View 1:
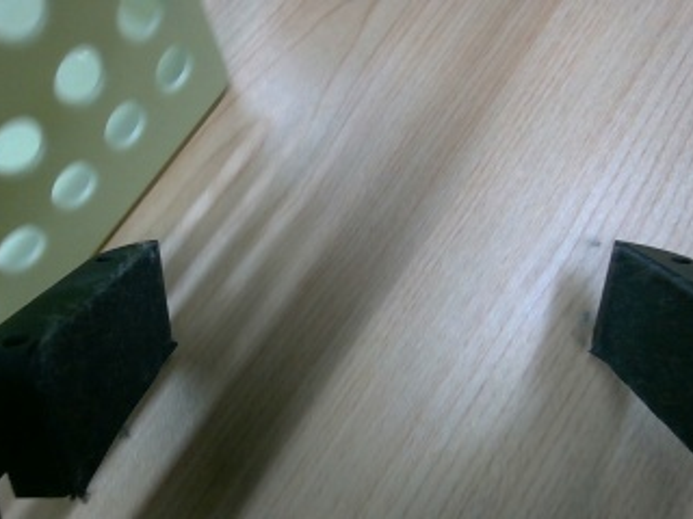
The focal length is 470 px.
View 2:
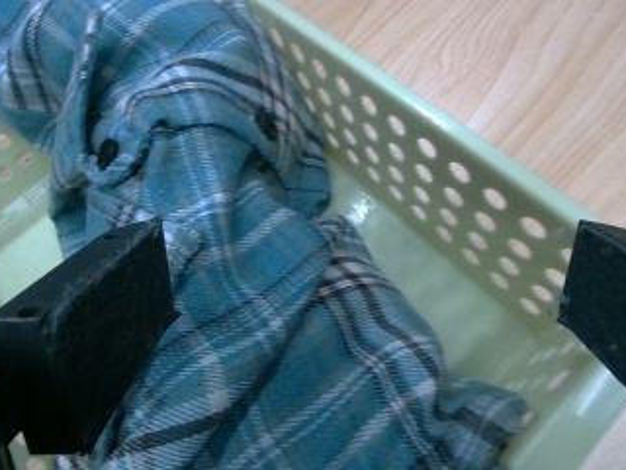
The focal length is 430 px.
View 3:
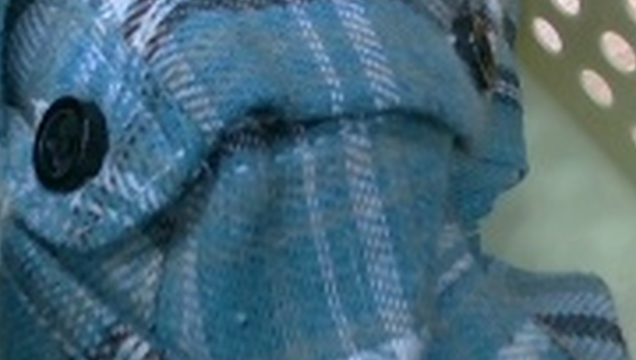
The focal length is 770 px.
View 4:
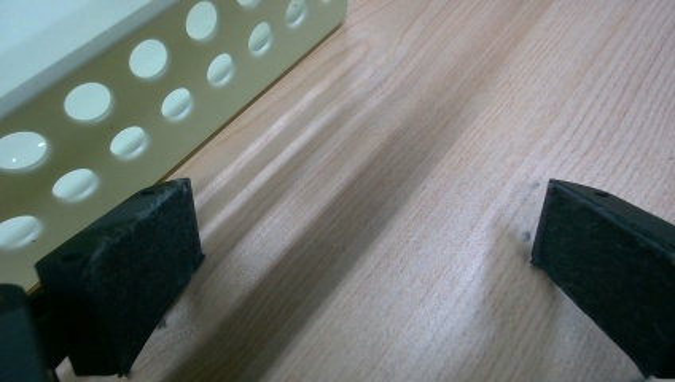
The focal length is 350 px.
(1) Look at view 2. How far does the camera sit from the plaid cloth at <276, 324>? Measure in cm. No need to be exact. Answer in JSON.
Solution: {"result_cm": 12}
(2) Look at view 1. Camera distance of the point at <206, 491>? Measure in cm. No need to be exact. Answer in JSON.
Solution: {"result_cm": 9}
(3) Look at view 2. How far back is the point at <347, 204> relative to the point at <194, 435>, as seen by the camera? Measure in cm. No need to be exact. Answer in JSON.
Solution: {"result_cm": 11}
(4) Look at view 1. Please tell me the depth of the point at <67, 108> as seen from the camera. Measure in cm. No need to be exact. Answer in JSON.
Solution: {"result_cm": 8}
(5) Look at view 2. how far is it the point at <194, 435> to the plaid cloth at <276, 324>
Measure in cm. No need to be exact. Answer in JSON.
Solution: {"result_cm": 3}
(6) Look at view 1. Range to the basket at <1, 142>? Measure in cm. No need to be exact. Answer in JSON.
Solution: {"result_cm": 7}
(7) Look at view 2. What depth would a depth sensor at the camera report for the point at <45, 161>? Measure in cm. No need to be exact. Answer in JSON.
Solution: {"result_cm": 27}
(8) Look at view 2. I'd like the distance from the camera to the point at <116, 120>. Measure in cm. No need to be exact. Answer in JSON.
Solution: {"result_cm": 14}
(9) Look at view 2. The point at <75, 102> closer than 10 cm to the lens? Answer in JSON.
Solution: {"result": false}
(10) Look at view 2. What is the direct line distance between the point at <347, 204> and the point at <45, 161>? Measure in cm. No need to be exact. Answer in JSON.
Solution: {"result_cm": 19}
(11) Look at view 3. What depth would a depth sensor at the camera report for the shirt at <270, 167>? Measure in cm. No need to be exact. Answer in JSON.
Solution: {"result_cm": 8}
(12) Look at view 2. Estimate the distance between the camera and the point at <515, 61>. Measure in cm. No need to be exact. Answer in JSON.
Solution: {"result_cm": 24}
